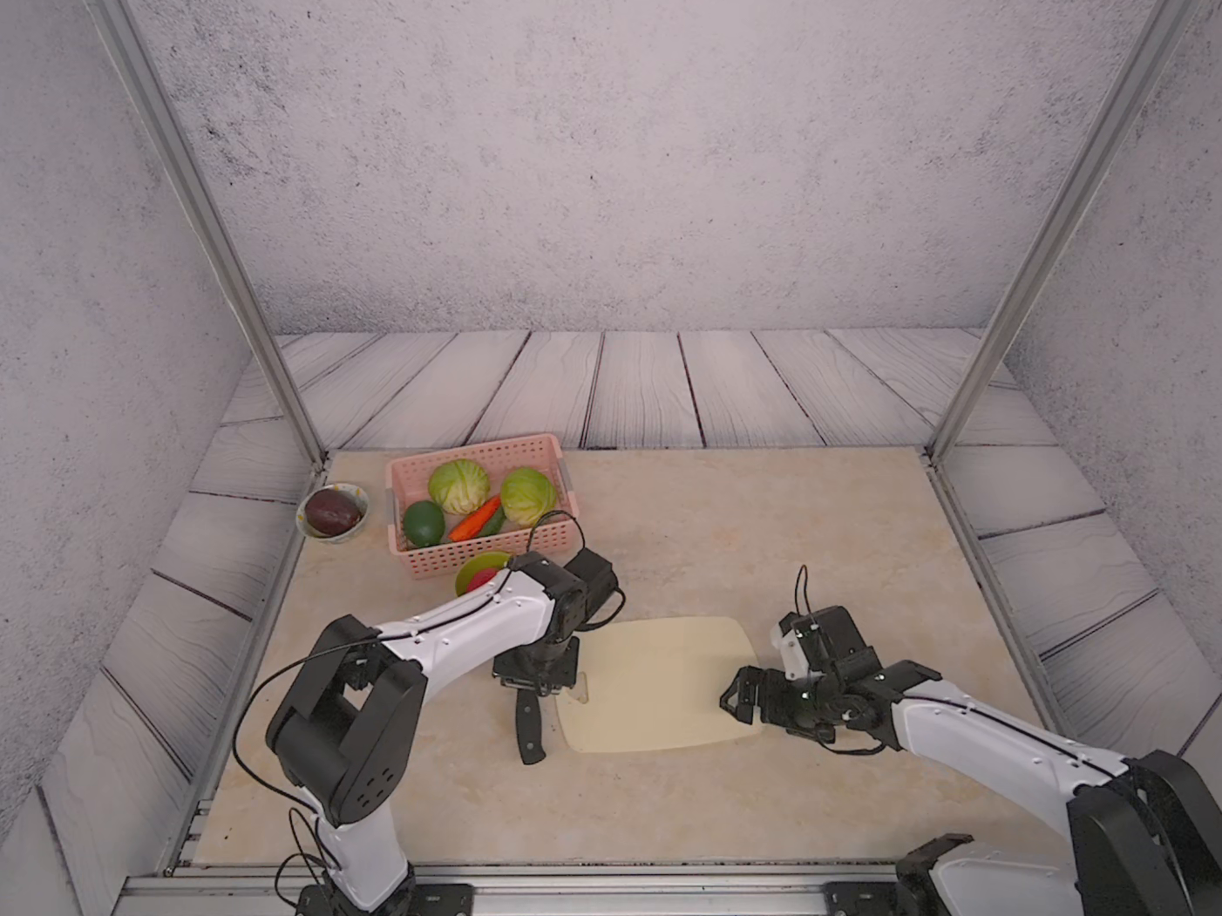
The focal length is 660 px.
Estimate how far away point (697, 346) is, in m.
1.097
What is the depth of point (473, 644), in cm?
55.2
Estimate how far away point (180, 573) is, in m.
0.846
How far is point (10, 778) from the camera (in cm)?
61.7
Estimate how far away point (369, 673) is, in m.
0.517
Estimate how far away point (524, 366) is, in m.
1.132
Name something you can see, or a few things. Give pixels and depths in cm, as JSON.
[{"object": "purple eggplant", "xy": [329, 512], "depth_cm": 106.8}, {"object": "patterned ceramic cup", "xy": [331, 512], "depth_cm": 106.5}, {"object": "green avocado", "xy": [423, 524], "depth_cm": 107.0}, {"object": "orange carrot", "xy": [477, 518], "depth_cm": 111.1}]
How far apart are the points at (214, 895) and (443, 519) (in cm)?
57.4
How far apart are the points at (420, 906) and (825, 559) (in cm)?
75.9
